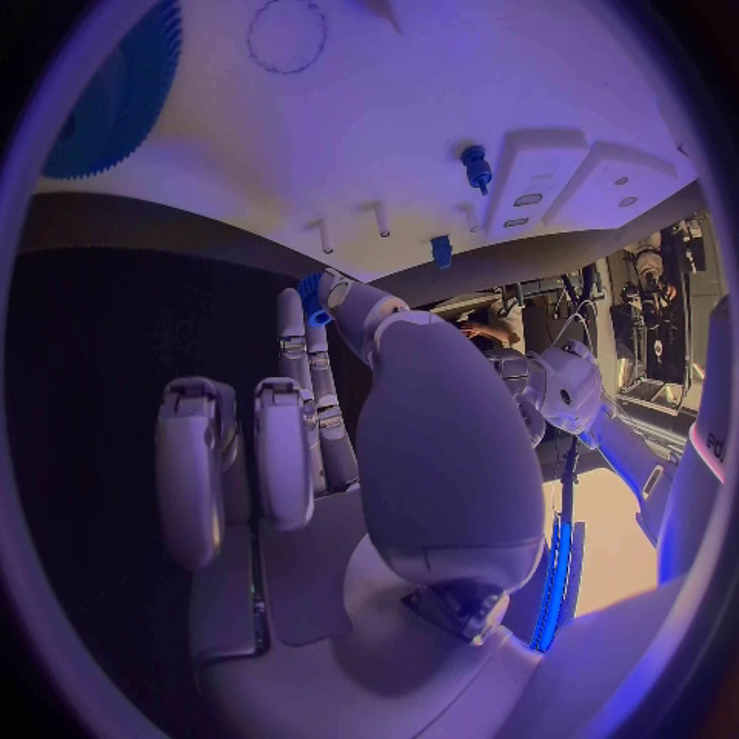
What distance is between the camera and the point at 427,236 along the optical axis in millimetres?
184

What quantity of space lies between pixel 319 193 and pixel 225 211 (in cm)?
5.6

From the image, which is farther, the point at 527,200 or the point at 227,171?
the point at 527,200

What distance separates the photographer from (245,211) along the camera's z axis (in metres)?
0.098

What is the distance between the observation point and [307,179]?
0.092 metres

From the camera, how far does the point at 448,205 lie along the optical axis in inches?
5.36

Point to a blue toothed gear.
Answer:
(116, 93)

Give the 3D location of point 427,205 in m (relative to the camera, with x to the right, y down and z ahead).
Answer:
(0.048, -0.099, 0.135)

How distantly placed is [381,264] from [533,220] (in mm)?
171

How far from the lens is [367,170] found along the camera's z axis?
3.76 inches

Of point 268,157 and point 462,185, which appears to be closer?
point 268,157

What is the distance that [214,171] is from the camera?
0.065 m

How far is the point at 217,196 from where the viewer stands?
0.079 meters

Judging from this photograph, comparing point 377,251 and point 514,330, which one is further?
point 514,330

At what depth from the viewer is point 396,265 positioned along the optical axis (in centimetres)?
24.9

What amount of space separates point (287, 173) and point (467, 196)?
0.126 m

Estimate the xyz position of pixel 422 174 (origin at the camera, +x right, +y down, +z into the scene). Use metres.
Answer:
(0.036, -0.094, 0.103)

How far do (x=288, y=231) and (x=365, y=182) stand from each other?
6.3cm
